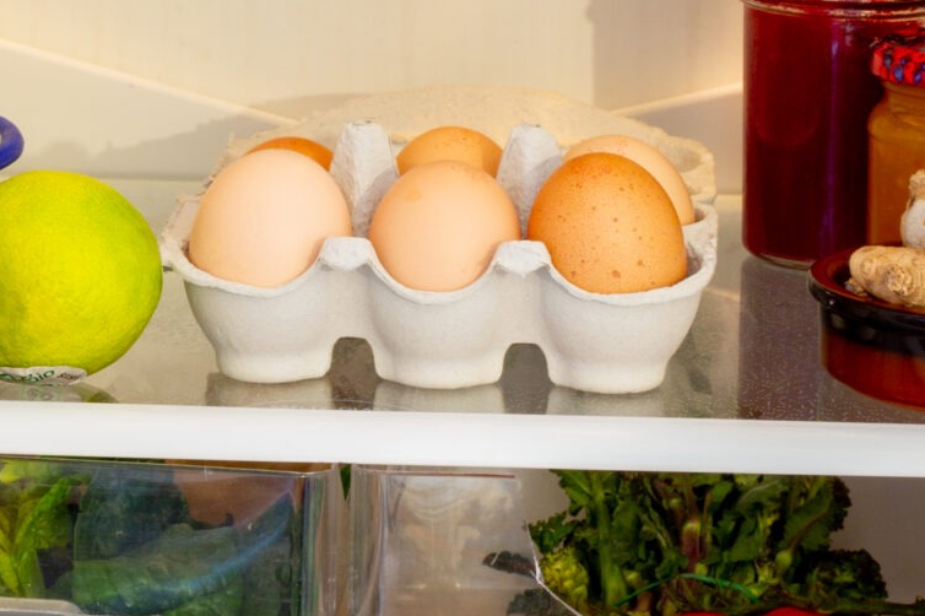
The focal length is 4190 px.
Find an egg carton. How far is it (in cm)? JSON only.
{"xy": [466, 311], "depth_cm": 127.2}
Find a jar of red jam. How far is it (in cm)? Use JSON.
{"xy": [823, 77], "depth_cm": 138.8}
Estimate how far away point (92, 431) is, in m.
1.262
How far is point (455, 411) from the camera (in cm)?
126.9
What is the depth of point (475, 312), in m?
1.274
